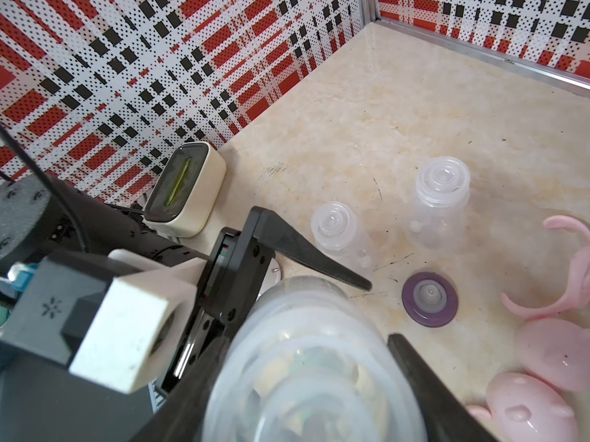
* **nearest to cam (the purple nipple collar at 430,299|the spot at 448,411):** spot at 448,411
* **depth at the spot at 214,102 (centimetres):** 64
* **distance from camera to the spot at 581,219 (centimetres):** 32
